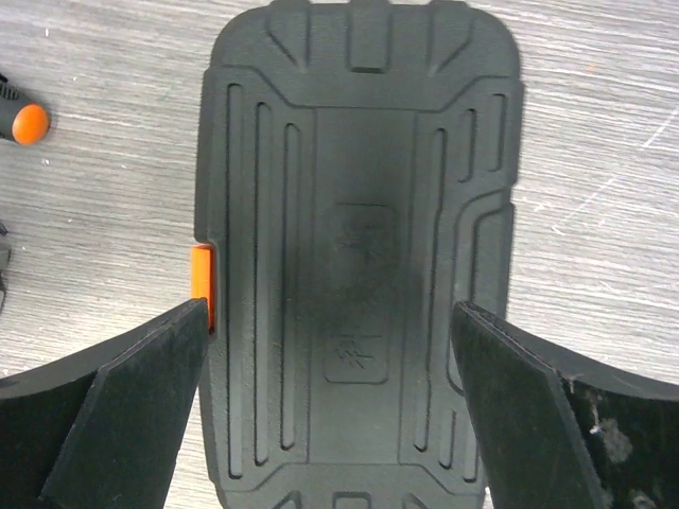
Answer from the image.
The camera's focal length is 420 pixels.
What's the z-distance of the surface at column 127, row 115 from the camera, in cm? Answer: That's 23.5 cm.
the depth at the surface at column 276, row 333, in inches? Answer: It's 7.2 in away.
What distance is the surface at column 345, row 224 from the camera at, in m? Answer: The depth is 0.178 m.
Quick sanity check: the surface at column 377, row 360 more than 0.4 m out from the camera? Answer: No
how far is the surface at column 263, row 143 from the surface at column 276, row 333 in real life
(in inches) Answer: Looks like 3.2 in.
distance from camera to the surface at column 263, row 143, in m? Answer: Somewhere near 0.175 m.
